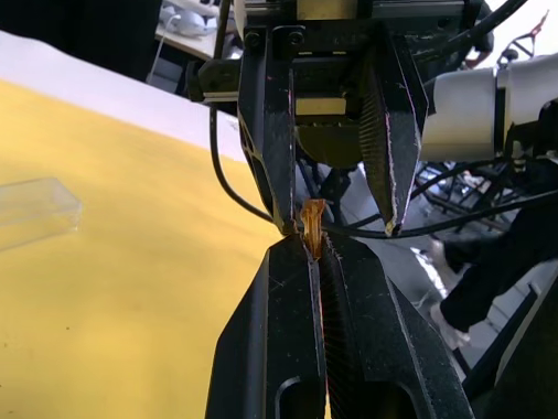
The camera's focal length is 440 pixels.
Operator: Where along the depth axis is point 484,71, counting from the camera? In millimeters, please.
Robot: ~278 millimeters.
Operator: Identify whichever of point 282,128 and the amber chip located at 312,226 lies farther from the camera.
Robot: Point 282,128.
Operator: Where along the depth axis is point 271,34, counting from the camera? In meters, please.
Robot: ~0.140 meters.
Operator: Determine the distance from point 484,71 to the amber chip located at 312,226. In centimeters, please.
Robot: ~24.0 centimeters.
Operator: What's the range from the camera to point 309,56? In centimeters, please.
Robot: ~15.6 centimeters.
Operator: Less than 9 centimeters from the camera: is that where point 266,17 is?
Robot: No.
